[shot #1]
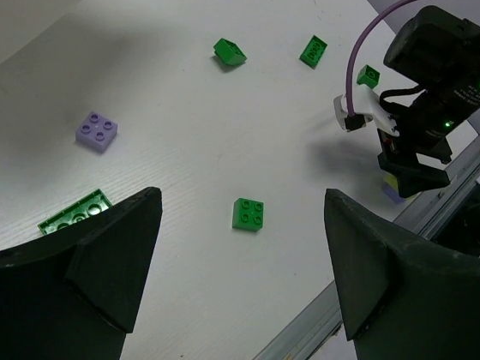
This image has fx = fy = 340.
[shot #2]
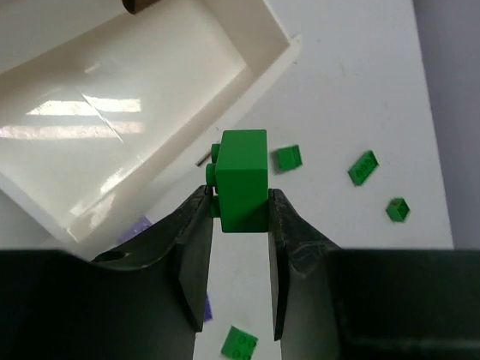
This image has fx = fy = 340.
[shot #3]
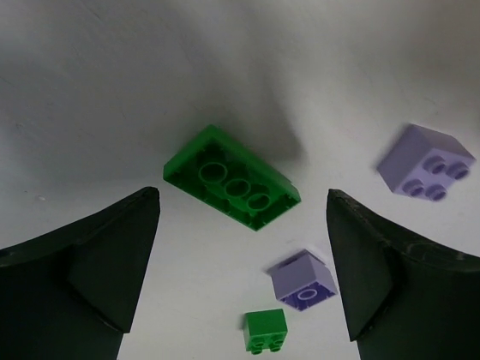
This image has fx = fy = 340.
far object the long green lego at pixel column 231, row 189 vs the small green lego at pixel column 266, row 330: The small green lego.
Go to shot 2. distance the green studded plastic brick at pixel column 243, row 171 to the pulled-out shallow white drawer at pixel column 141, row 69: 8 inches.
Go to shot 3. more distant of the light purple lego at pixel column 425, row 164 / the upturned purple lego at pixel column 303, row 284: The upturned purple lego.
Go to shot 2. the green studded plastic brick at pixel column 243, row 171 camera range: 5 inches.
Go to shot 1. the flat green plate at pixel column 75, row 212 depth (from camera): 13 inches.
